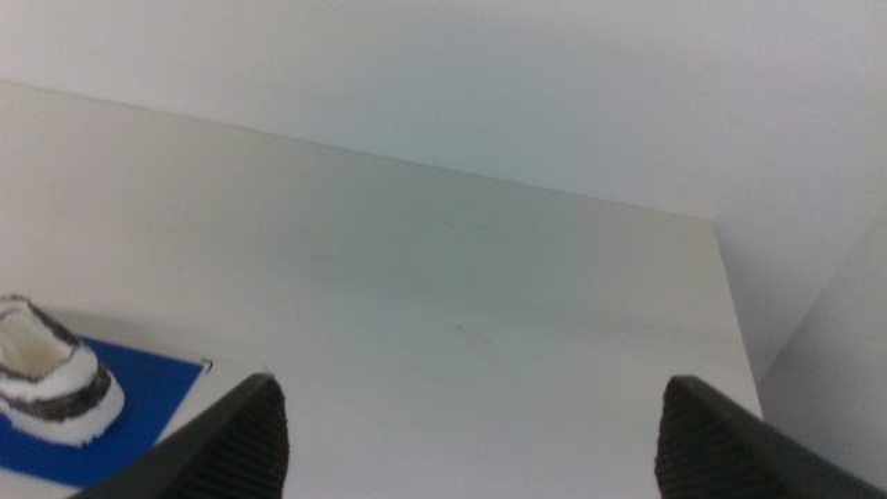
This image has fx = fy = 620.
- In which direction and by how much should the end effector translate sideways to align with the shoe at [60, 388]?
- 0.226 m to the left
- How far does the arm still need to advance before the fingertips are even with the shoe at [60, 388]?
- 0.209 m
